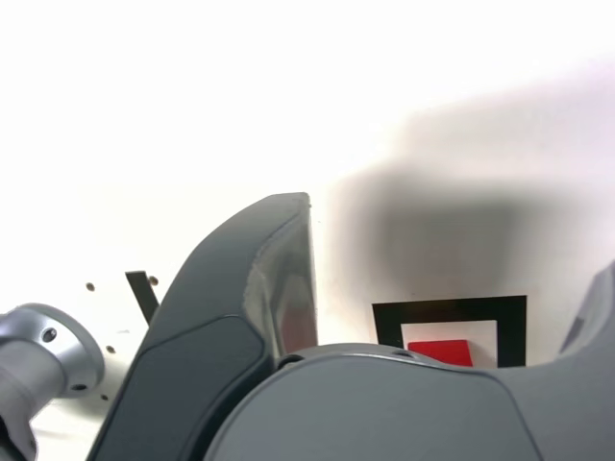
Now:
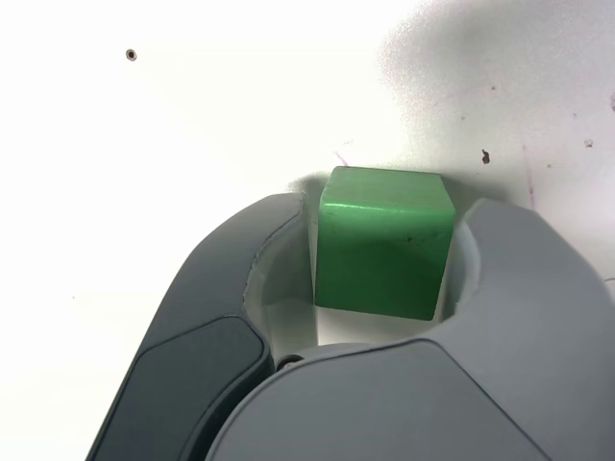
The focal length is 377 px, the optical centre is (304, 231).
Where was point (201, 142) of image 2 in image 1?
out of view
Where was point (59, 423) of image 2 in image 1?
[111, 86]
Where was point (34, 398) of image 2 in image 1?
[92, 44]
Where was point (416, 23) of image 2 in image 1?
out of view
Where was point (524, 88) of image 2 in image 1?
out of view
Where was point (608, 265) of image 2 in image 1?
out of view
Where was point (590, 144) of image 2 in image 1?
out of view
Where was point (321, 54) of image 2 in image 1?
out of view
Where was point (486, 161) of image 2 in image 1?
out of view
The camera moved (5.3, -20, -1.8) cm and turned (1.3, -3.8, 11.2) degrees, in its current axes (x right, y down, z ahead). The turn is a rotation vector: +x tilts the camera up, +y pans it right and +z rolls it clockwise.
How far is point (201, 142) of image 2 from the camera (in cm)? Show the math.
In image 1: out of view, so can't triangulate
Estimated depth ~ 15.4 cm
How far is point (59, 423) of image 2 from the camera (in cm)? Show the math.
In image 1: (111, 86)
Lens distortion: small
Corrected for the turn = (111, 86) rotated by (-1.3, 3.8, -11.2) degrees = (120, 136)
Disparity in y = 136 - 423 = -287 px
Pixels from centre = 136 - 231 = -95 px
Depth = (focal length * move down - pixels from centre * move ahead) / disparity = (377 * (-20) - (-95) * (-1.8)) / (-287) = (-7540 - 171) / (-287) = -7711 / (-287) = 26.9 cm
